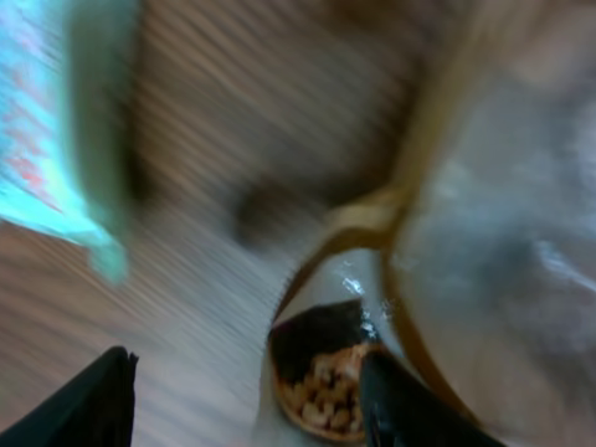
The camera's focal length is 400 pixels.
Give the depth of point column 345, row 266 relative to the camera.
Options: 10.9 centimetres | 5.1 centimetres
Answer: 10.9 centimetres
Work out how far point column 486, row 333 is from the camera's viewpoint.
Options: 11.5 centimetres | 5.9 centimetres
Answer: 11.5 centimetres
Would point column 528, row 116 be more than 20 centimetres from the camera in this shot?
Options: Yes | No
Answer: No
For this image, determine the depth of point column 265, row 292.
Options: 3.2 centimetres | 25.5 centimetres | 12.7 centimetres | 6.3 centimetres
Answer: 12.7 centimetres
